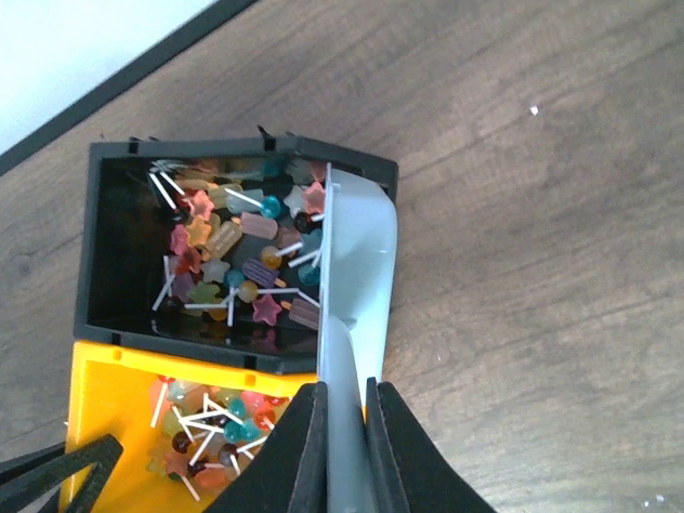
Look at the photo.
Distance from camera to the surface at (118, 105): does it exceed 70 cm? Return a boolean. false
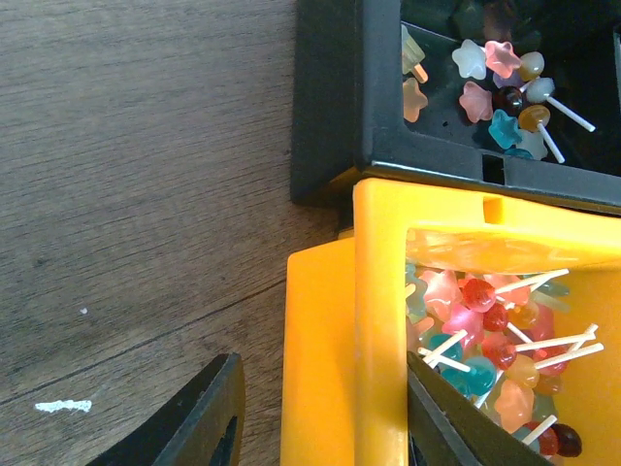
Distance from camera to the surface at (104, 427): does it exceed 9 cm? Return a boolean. true
